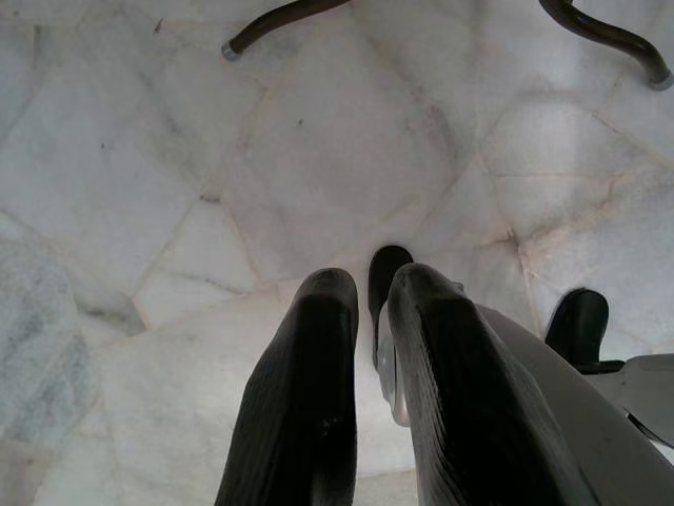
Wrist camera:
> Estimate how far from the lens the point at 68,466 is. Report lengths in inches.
27.5 inches
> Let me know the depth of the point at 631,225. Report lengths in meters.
0.633 meters
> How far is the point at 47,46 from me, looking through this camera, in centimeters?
69.5 centimeters
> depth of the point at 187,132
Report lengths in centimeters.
67.9 centimeters
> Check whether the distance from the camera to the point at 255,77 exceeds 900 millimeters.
no
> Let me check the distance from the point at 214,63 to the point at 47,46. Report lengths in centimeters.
28.4 centimeters
